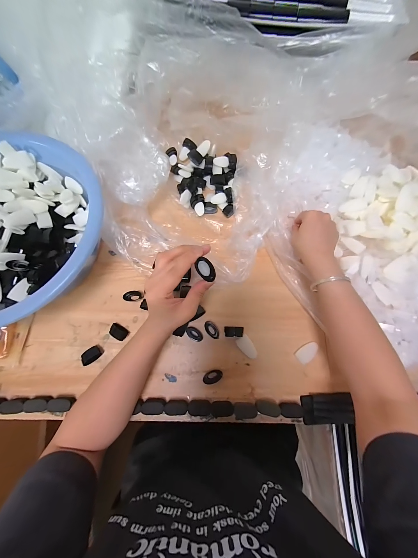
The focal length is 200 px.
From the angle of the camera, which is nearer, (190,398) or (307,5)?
(190,398)

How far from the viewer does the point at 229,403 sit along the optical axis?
13.67 inches

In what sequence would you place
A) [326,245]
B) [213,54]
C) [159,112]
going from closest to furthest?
[326,245] < [213,54] < [159,112]

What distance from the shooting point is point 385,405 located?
0.239 m

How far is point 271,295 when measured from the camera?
0.392 m

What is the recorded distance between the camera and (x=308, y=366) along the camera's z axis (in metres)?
0.358

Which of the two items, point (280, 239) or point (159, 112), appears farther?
point (159, 112)

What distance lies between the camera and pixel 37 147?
0.372 metres

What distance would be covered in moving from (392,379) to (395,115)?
45.8 centimetres

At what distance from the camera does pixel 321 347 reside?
0.368m

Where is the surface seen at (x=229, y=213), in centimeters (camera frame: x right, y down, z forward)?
(4.3, -14.0, 43.4)

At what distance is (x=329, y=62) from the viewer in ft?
1.276

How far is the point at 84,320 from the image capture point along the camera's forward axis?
1.257 ft

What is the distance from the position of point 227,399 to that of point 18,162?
57.0 cm

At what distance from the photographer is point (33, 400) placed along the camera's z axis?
332mm

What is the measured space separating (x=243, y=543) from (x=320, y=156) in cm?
57.7

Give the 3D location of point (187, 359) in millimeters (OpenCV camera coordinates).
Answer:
(-39, 142, 362)

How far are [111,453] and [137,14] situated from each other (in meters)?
0.884

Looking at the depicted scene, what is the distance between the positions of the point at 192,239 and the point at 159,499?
1.278ft

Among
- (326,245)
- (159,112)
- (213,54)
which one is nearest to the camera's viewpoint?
(326,245)

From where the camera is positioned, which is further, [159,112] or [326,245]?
[159,112]

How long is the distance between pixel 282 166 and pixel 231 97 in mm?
184

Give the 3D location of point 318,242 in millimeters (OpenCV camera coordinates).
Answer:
(183, -61, 341)
